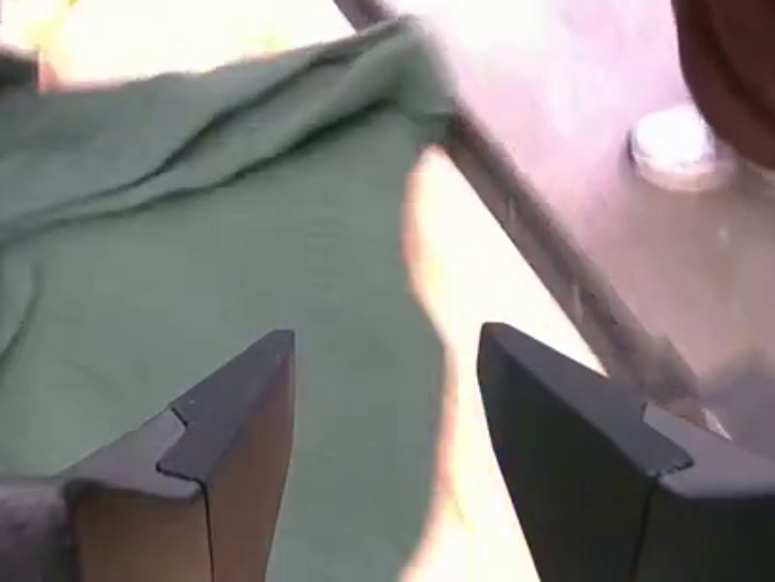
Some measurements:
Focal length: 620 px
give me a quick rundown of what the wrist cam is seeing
A piece of fabric lies on a bright, overexposed surface, with the two dark gripper jaws in the foreground. The surface's edge runs diagonally on the right, and beyond it is a blurry pinkish-grey area with a small white object and a reddish-brown shape in the top corner. The image is soft and a bit washed out.
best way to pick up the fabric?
Pinch a raised fold and lift gently.
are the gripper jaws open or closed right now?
Open, with a gap between them.
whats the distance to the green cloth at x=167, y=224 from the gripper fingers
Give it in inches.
~7.2 inches
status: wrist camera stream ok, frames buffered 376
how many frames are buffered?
376 frames
